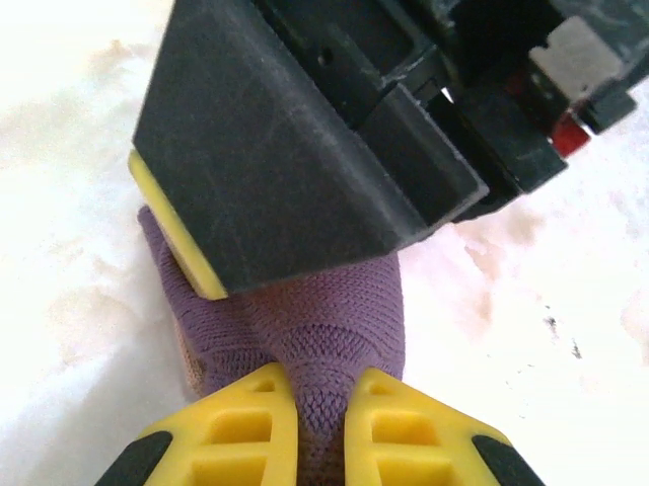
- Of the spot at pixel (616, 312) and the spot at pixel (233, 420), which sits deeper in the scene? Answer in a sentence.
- It's the spot at pixel (616, 312).
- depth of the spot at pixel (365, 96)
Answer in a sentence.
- I'd estimate 6.3 centimetres.
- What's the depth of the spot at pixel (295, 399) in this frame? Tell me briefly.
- 7.5 centimetres.
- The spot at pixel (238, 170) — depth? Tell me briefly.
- Approximately 6.9 centimetres.
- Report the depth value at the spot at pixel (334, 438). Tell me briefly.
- Depth: 6.3 centimetres.
